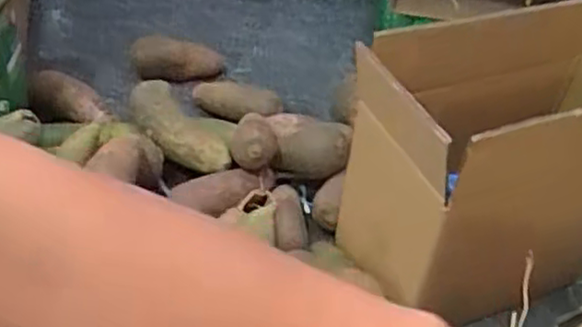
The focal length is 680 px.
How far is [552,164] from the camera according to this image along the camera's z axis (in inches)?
27.71

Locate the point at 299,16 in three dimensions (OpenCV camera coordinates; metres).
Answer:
(0.018, -0.307, 1.407)

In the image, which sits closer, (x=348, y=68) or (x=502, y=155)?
(x=502, y=155)

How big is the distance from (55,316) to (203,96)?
908mm

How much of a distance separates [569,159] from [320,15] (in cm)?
79.9

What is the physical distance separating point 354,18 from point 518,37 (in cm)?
57.5

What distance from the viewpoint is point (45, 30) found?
1.279 m

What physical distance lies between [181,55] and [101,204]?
0.972m

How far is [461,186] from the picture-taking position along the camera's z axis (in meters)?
0.682

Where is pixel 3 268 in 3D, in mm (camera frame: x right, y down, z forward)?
(-100, 36, 237)

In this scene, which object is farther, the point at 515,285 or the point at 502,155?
the point at 515,285

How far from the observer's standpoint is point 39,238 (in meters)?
0.240

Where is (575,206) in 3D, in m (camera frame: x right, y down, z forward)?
(0.333, 0.051, 0.787)

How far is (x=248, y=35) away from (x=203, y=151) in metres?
0.508

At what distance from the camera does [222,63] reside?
47.16 inches

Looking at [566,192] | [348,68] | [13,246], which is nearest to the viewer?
[13,246]

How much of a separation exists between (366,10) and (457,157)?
2.602 feet

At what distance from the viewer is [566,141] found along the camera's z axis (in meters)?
0.678

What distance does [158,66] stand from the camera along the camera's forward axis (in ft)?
3.981

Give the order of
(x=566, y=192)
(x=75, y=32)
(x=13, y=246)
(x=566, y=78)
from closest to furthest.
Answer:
(x=13, y=246), (x=566, y=192), (x=566, y=78), (x=75, y=32)

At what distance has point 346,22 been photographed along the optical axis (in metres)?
1.380

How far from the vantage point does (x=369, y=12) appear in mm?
1364

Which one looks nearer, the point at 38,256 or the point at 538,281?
the point at 38,256
